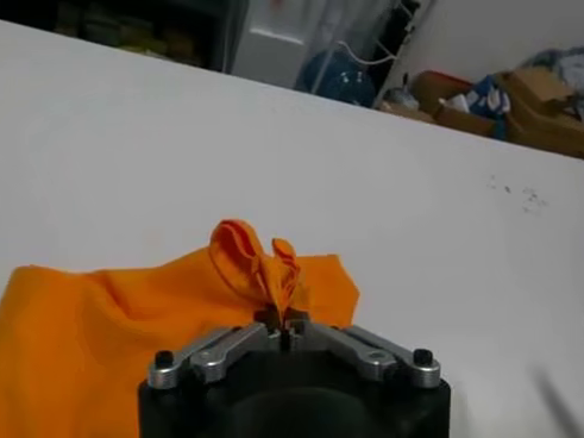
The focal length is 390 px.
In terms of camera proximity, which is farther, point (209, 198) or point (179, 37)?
point (179, 37)

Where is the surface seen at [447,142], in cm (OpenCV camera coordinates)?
(27.0, -13.4, 70.4)

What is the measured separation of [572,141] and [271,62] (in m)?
1.703

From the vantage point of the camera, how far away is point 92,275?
284mm

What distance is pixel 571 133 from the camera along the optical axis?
217.9cm

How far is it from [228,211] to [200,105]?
0.188m

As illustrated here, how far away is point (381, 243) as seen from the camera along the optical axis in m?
0.465

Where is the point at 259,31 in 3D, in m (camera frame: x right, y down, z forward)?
(-0.131, -0.751, 1.564)

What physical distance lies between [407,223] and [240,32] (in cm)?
134.1

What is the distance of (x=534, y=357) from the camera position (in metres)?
0.430

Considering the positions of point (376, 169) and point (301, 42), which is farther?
point (301, 42)

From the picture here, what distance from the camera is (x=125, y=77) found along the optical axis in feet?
1.637

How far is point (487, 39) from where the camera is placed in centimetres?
220.2

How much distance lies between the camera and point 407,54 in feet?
7.177

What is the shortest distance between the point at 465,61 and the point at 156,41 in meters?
1.689

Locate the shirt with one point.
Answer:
[264,268]

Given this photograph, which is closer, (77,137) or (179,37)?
(77,137)

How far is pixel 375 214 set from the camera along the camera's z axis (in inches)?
19.52
